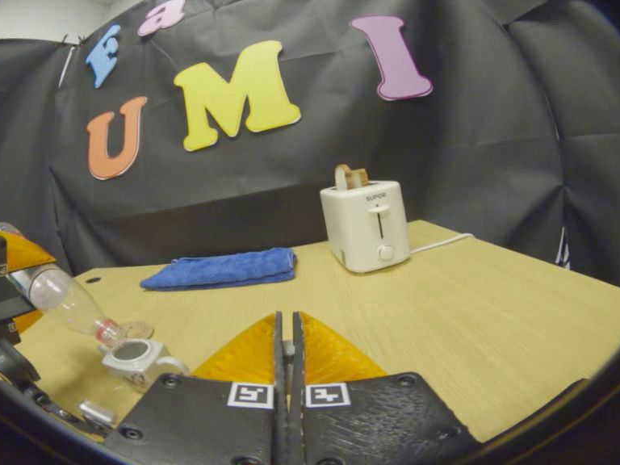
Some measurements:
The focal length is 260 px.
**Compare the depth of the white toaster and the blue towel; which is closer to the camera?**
the white toaster

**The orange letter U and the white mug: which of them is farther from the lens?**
the orange letter U

